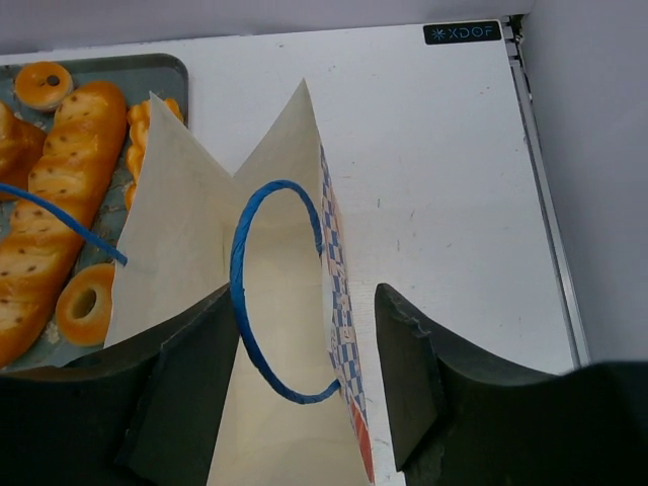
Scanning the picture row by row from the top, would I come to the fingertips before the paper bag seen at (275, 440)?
yes
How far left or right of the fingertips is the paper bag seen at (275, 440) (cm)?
4.9 cm left
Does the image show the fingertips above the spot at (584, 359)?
yes
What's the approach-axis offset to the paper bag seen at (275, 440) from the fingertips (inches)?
1.3 in
